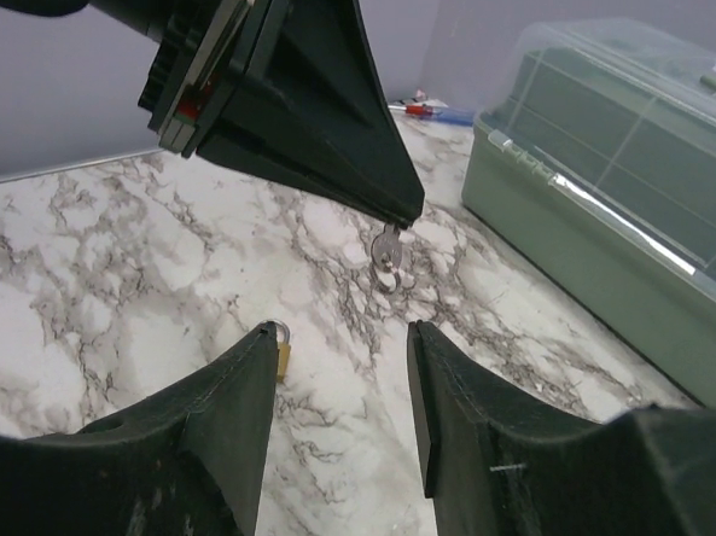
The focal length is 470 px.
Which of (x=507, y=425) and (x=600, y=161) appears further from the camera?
(x=600, y=161)

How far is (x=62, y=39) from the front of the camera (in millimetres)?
484

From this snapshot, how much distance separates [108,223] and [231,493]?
0.439 metres

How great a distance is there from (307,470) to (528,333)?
0.247 meters

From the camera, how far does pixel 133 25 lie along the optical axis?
14.5cm

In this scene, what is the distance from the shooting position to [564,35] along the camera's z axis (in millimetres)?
428

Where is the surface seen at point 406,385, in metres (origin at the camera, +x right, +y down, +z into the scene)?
(0.040, 0.097, 0.388)

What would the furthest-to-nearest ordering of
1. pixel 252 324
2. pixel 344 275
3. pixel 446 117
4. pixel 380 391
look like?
pixel 446 117 > pixel 344 275 > pixel 252 324 > pixel 380 391

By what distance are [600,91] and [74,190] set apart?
51.8cm

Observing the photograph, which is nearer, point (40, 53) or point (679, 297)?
point (679, 297)

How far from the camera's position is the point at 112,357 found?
364mm

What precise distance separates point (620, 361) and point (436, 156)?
357 mm

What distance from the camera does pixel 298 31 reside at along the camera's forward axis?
0.154 meters

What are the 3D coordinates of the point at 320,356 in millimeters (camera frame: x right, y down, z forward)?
(-31, 74, 395)

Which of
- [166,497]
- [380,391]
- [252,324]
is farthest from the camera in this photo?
[252,324]

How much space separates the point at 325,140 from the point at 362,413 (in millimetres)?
266

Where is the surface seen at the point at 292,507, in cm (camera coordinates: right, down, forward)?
(-4.3, 15.8, 30.8)

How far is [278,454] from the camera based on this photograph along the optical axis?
33.1cm

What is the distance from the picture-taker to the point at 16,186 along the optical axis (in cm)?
48.2

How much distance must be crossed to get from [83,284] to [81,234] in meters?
0.067

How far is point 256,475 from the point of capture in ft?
0.383

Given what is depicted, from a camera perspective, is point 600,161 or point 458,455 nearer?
point 458,455

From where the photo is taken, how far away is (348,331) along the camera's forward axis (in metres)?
0.419
